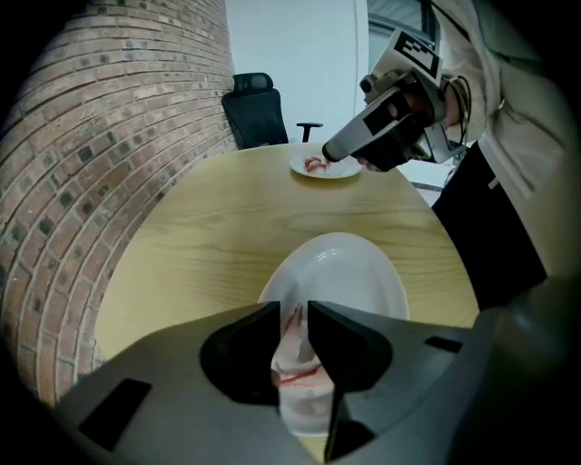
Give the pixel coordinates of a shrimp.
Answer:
(296, 352)

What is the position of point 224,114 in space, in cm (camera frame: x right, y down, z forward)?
(-51.0, -89.0, 75.9)

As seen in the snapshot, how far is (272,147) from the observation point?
0.394m

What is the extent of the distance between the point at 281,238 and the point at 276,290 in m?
0.070

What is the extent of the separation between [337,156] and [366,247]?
0.104 m

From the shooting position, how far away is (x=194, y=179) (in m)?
0.323

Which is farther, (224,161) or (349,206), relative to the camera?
(224,161)

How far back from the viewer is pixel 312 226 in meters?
0.177

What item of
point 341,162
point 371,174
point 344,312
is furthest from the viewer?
point 341,162

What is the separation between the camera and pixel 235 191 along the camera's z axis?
9.85 inches

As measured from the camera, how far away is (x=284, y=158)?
32.5 cm

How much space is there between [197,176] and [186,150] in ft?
1.325

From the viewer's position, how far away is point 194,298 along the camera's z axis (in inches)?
5.06

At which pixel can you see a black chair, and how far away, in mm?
(254, 110), 840 mm

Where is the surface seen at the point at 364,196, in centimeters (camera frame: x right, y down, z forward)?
(11.6, -6.2, 20.4)

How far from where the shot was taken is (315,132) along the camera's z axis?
120.8 centimetres

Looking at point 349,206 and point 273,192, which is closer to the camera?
point 349,206

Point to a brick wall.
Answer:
(92, 183)

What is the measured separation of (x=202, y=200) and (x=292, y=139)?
4.580 feet

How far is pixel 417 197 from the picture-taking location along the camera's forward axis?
195mm
